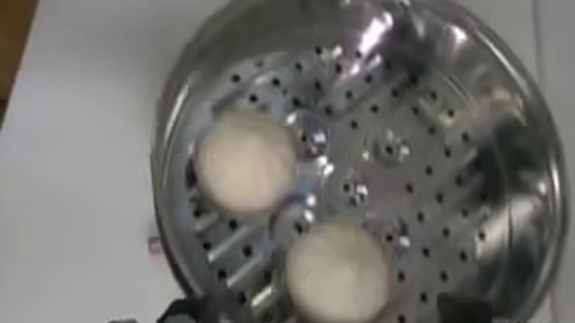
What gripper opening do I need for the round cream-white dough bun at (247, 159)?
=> Somewhere near 7.4 cm.
